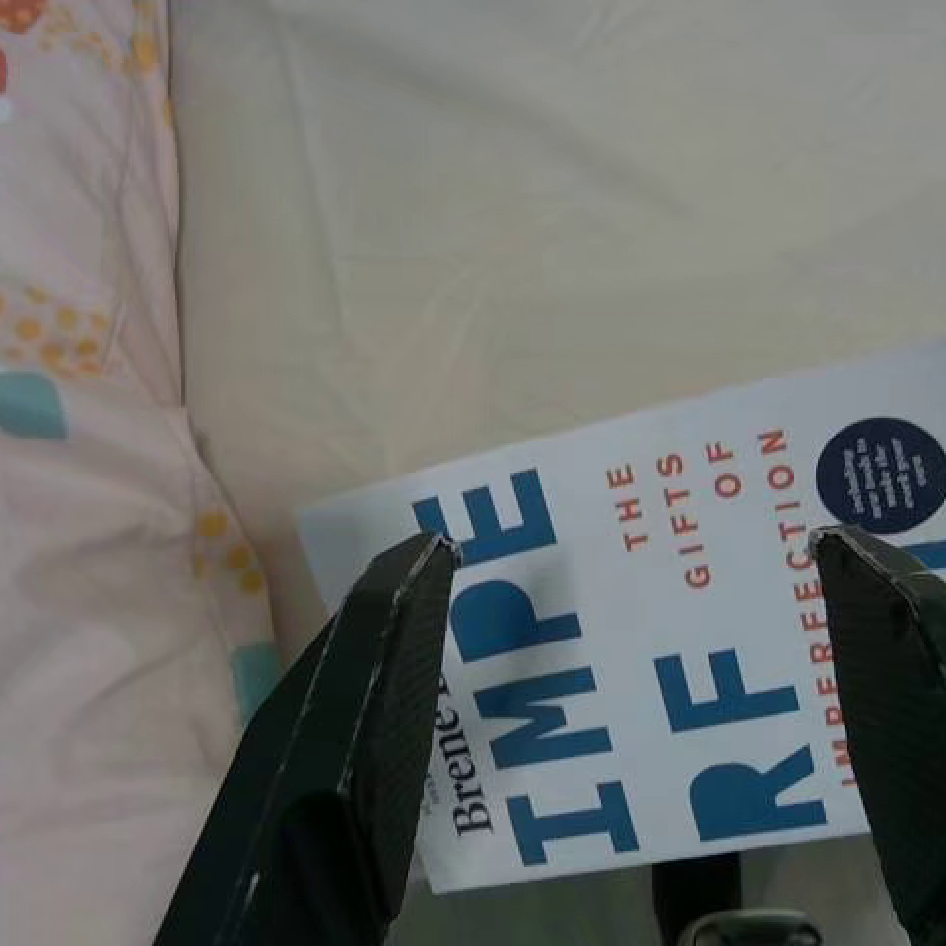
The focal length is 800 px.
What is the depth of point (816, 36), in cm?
32.0
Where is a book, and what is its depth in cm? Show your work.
Location: (641, 700)
Opposite edges: (622, 418), (730, 850)
Apparent span = √((730 - 622)² + (850 - 418)²) = 445 px
Actual span ≈ 14.3 cm
Depth = focal length · actual span / apparent span = 800 · 14.3 / 445 = 25.7 cm
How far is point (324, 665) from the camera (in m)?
0.078
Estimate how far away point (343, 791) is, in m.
0.068
